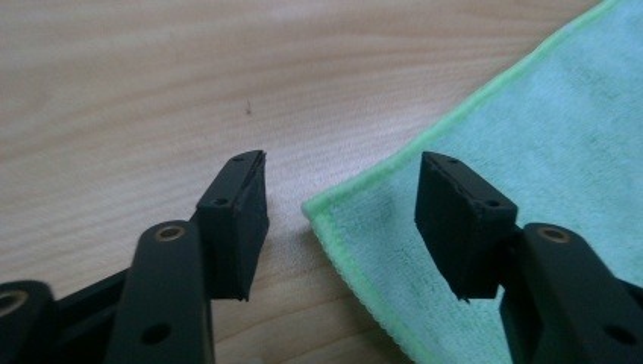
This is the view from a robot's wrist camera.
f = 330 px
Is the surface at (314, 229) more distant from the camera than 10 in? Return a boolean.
False
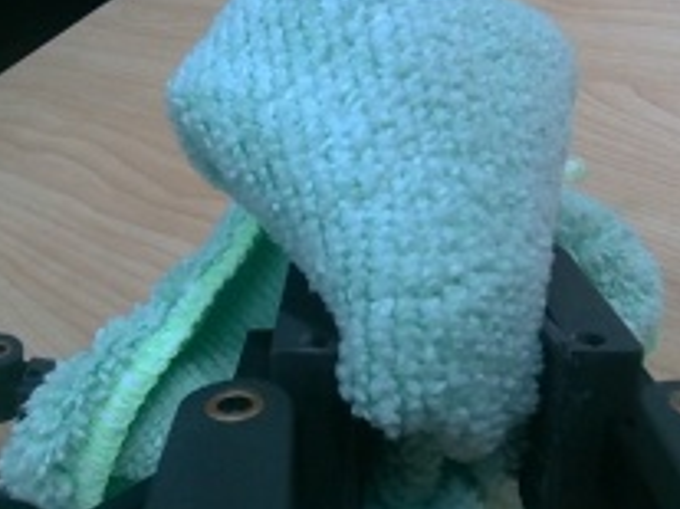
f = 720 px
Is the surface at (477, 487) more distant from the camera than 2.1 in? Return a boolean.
True
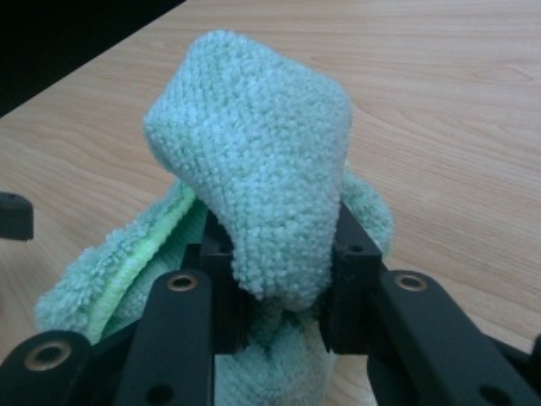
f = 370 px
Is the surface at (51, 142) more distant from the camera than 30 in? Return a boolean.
False
